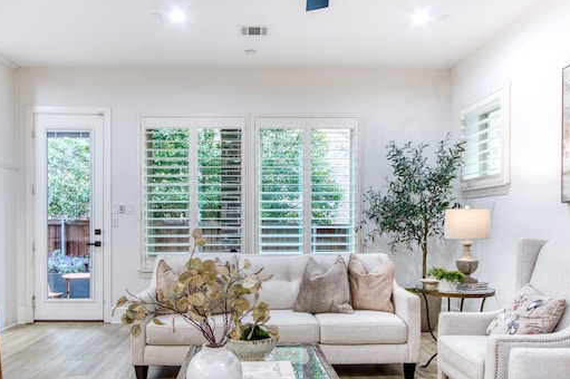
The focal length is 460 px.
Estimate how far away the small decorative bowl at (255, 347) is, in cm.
221.9
